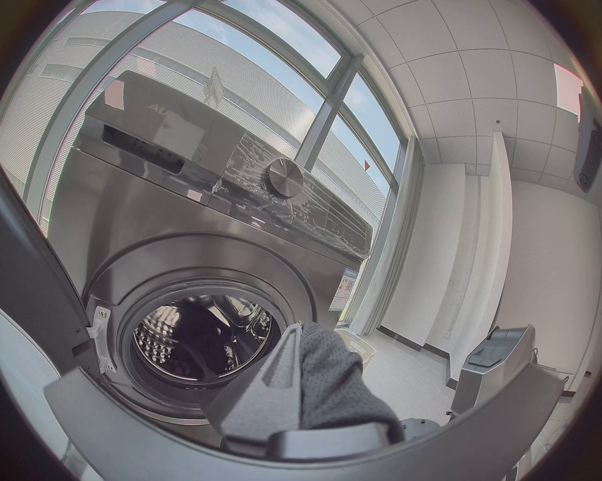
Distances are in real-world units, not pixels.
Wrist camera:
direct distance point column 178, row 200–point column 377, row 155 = 78.7 inches
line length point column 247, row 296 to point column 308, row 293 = 5.0 inches
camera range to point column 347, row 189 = 58.6 inches
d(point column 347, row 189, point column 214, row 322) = 58.0 inches
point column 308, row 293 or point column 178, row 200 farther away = Point column 308, row 293
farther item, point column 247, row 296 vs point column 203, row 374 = Point column 203, row 374
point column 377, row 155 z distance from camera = 63.5 inches
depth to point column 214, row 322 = 19.8 inches
